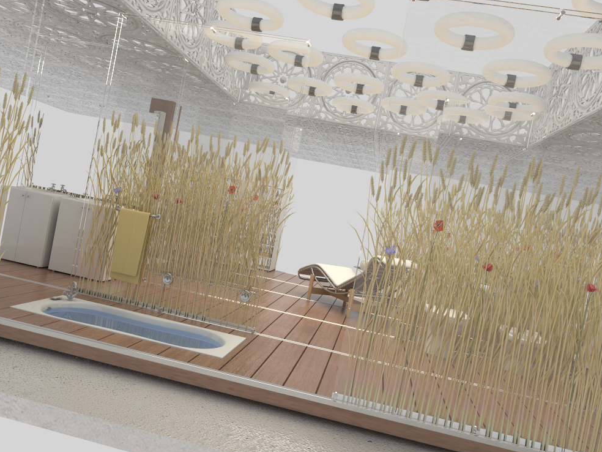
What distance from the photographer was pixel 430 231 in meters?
3.33

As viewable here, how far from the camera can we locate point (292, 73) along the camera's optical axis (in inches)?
186

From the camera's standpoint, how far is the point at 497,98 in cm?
327

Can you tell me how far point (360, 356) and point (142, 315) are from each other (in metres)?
2.13

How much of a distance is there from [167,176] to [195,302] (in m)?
1.16

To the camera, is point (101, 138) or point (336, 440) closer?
point (336, 440)

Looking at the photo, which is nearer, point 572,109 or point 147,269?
point 572,109

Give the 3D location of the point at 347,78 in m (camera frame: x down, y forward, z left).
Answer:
(-1.99, 7.34, -0.63)

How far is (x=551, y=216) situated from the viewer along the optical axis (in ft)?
10.6

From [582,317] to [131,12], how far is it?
16.1 ft

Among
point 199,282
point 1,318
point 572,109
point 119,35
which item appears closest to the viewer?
point 572,109

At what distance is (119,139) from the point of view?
16.2ft

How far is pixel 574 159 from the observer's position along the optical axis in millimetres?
3208

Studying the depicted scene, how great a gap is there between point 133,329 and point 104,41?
4296 millimetres

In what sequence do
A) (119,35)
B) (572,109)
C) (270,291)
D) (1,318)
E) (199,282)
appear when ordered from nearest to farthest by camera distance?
(572,109), (1,318), (199,282), (119,35), (270,291)

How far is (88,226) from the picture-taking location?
499 centimetres

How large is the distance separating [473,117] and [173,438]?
251 centimetres

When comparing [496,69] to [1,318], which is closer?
[496,69]

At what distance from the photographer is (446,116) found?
3314mm

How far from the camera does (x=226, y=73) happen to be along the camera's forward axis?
481 centimetres

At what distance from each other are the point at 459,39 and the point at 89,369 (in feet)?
10.4

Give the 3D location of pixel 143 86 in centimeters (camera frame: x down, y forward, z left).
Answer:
(-127, 492, 143)

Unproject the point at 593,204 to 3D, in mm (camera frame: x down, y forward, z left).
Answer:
(-124, 3192, -1713)
